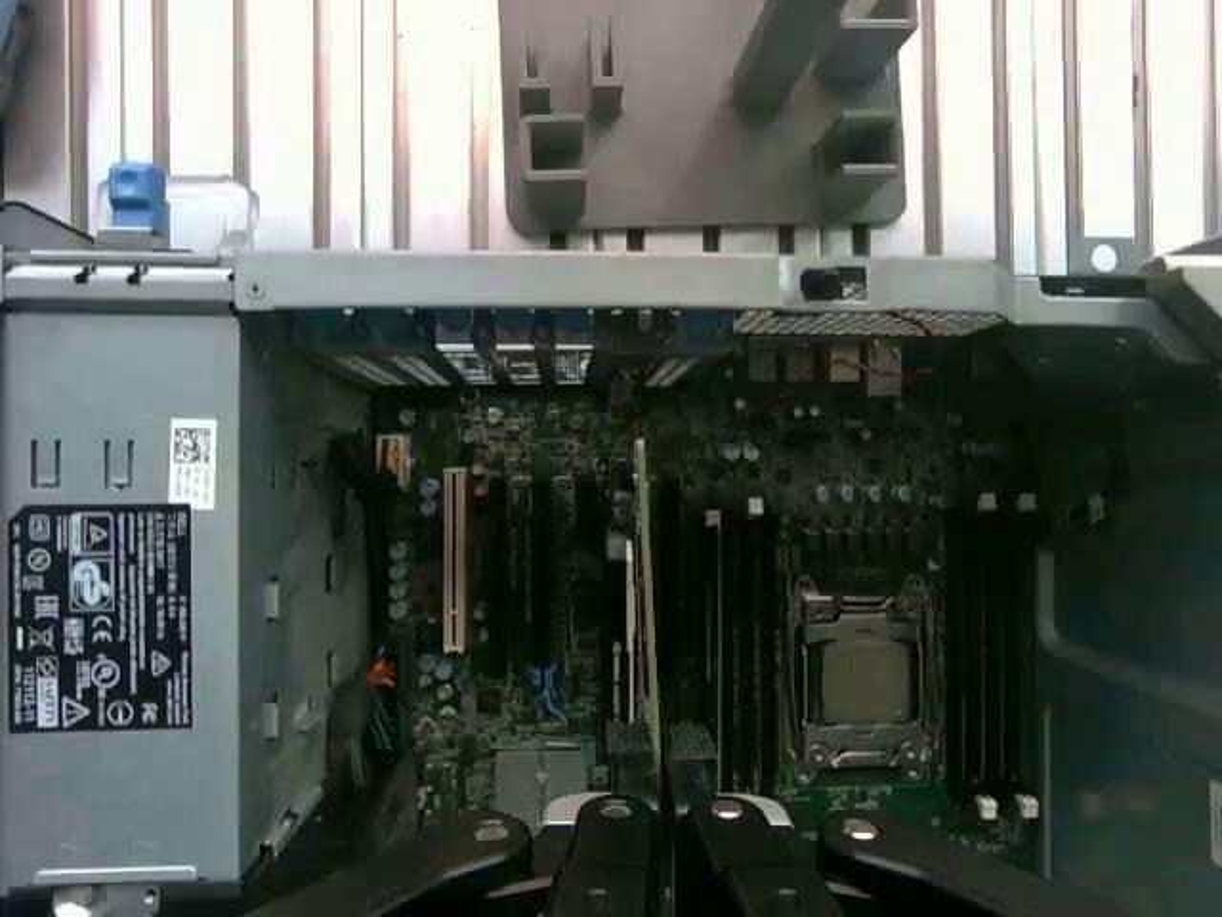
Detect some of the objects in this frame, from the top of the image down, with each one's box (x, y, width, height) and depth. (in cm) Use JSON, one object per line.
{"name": "blue plastic latch", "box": [109, 162, 59, 75], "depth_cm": 21.8}
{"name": "computer motherboard", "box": [370, 346, 669, 516], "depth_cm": 37.0}

